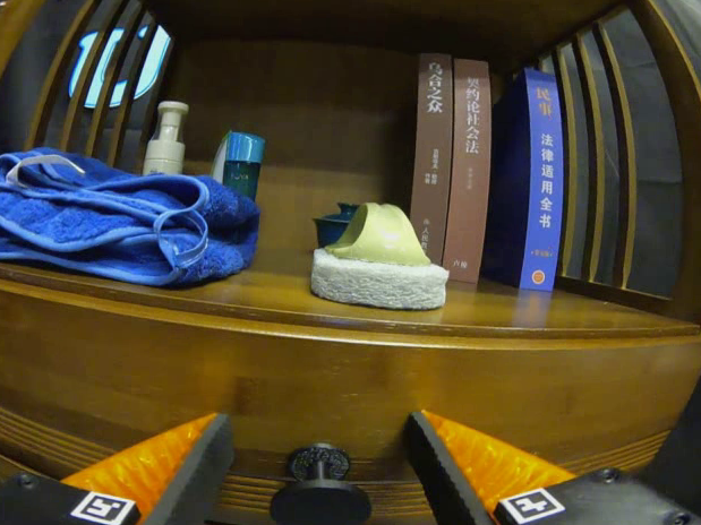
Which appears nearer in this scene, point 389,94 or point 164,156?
point 164,156

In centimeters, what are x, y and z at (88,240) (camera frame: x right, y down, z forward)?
(-12.2, -1.3, 14.3)

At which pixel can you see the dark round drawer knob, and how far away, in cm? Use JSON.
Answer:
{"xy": [319, 496], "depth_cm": 9.9}

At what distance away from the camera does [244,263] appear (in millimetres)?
265

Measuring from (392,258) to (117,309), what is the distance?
0.133 meters

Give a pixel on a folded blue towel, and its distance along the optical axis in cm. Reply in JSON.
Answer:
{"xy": [103, 218], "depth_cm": 15.2}

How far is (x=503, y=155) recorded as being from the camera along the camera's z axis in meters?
0.383

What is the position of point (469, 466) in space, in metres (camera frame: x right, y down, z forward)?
(0.039, 0.072, 0.095)

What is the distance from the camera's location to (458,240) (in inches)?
13.44

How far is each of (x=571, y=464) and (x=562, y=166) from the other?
0.305 meters

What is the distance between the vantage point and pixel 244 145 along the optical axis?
0.344 m

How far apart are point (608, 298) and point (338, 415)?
11.33 inches

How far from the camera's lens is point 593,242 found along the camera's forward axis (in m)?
0.316

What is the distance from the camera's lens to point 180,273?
0.154m

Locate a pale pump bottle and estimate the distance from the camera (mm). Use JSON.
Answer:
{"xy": [165, 139], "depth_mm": 341}

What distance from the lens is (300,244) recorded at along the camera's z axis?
484mm

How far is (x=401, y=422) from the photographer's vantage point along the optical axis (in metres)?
0.138

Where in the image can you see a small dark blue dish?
(335, 224)

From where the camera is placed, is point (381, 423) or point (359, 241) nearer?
point (381, 423)

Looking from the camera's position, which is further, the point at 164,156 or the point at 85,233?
the point at 164,156

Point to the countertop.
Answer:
[494,309]

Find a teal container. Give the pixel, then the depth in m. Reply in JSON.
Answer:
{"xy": [241, 162], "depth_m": 0.347}

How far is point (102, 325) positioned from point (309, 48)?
520 millimetres
